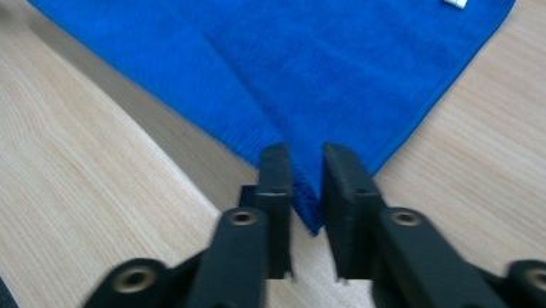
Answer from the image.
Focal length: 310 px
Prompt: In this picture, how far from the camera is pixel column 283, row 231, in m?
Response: 0.074 m.

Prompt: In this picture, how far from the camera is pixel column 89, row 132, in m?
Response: 0.191 m.

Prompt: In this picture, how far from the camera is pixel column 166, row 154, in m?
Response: 0.184 m.

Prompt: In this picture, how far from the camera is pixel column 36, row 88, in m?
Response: 0.209 m.

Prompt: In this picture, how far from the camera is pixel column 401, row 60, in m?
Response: 0.218 m.

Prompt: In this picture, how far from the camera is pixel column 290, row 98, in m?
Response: 0.201 m.

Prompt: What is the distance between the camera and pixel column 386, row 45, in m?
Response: 0.226 m.

